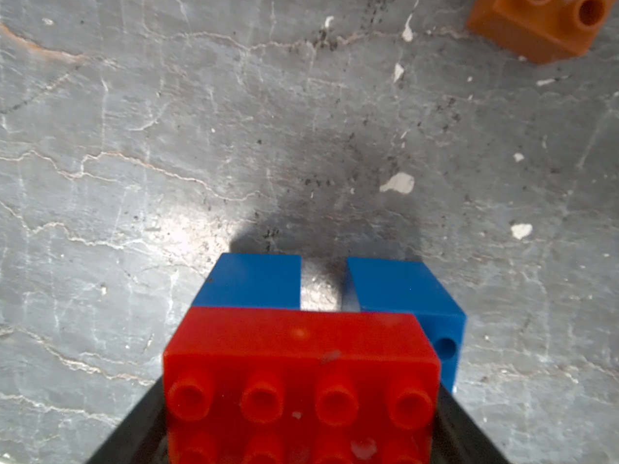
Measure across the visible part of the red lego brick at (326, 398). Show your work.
Real size ≈ 6.0 cm
Edge pixels: (166, 393), (435, 402)
Apparent size = √((435 − 166)² + (402 − 393)²) = 269 px
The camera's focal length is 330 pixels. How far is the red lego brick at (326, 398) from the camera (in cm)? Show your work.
Distance from the camera = focal length × real size ÷ apparent size = 330 × 6.0 ÷ 269 = 7.4 cm
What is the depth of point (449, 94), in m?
0.120
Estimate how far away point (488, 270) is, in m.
0.133
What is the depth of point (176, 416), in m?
0.078
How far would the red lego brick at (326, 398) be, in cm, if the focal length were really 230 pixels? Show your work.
Distance from the camera = focal length × real size ÷ apparent size = 230 × 6.0 ÷ 269 = 5.1 cm
